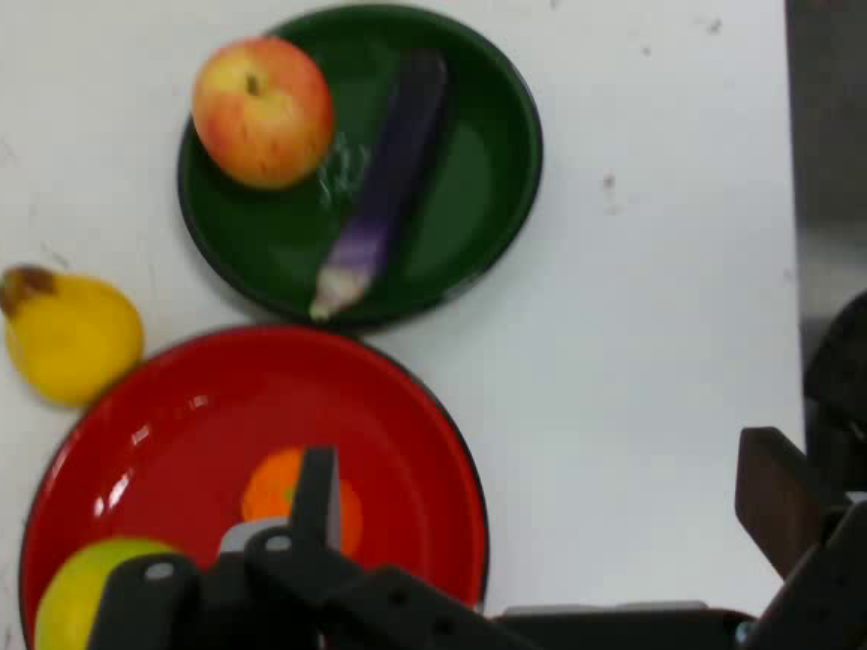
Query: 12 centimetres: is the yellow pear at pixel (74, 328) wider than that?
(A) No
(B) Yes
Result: A
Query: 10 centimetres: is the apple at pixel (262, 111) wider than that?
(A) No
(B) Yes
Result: A
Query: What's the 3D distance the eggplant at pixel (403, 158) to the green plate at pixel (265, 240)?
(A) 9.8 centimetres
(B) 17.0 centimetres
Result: A
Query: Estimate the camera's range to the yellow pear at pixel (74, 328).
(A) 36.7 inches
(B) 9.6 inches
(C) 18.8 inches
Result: C
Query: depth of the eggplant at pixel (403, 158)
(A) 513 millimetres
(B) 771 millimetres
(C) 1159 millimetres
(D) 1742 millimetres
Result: A
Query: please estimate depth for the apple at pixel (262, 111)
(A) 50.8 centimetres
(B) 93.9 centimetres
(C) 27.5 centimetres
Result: A
